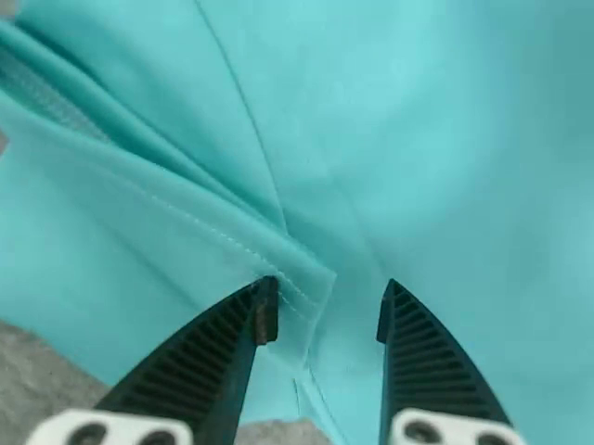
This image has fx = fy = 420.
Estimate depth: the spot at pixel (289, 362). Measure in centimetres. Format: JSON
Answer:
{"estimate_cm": 15}
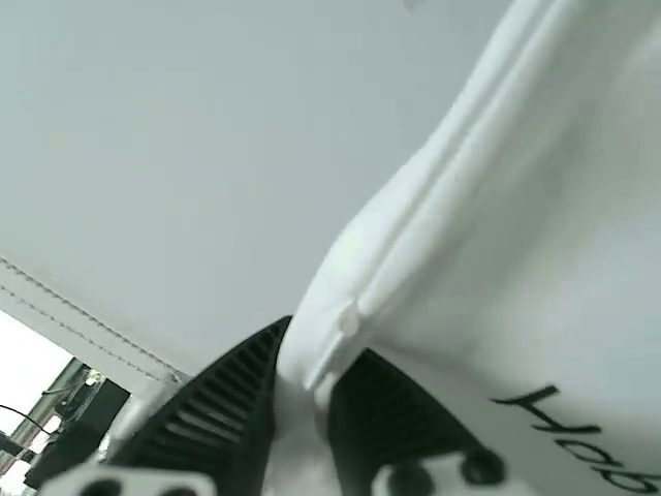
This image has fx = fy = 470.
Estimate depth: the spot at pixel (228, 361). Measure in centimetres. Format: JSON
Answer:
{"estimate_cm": 11}
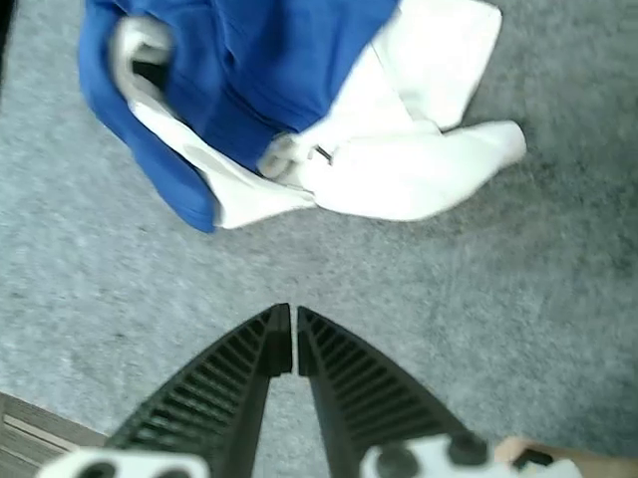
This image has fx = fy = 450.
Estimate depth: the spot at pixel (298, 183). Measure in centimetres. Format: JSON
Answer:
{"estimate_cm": 27}
